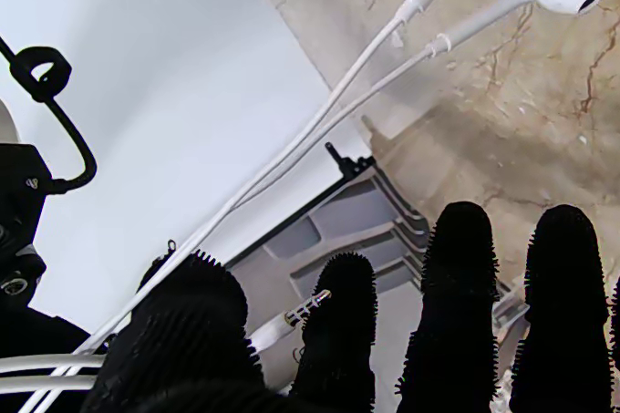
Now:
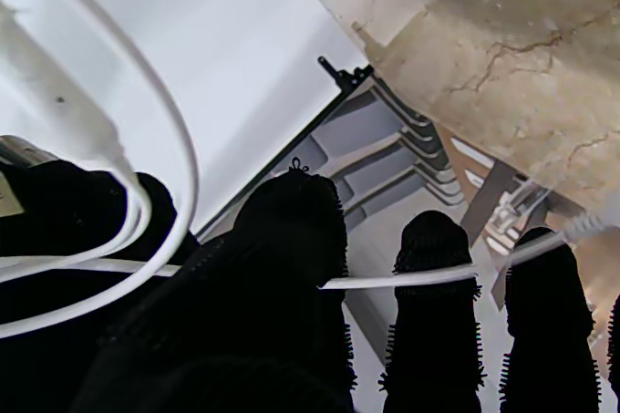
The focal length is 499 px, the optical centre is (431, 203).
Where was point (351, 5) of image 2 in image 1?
[363, 104]
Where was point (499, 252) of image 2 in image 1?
hidden
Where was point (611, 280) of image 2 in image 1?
hidden
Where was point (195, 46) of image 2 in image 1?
[207, 108]
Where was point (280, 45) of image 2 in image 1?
[288, 115]
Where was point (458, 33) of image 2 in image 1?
[461, 168]
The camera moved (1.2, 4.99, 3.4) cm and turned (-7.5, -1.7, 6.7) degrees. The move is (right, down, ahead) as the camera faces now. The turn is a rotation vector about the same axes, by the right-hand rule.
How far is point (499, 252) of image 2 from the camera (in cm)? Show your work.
Same point in image 1: hidden, so can't triangulate
Depth by eye ≈ 64.3 cm
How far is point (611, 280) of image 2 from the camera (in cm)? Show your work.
Same point in image 1: hidden, so can't triangulate
Depth by eye ≈ 53.1 cm
